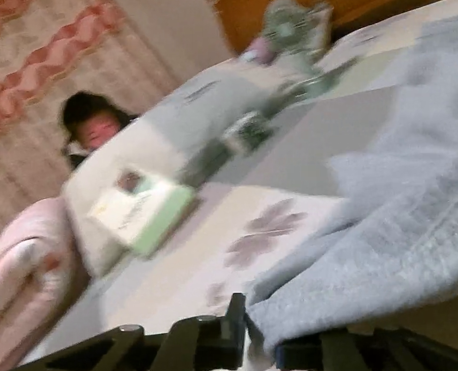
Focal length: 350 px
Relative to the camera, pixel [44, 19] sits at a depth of 2129 mm.
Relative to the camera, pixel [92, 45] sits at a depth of 2269 mm.
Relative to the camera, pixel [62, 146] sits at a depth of 2220 mm.
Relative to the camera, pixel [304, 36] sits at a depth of 678 mm.
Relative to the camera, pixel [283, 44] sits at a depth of 708 mm.
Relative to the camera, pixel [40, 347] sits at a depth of 759 mm.
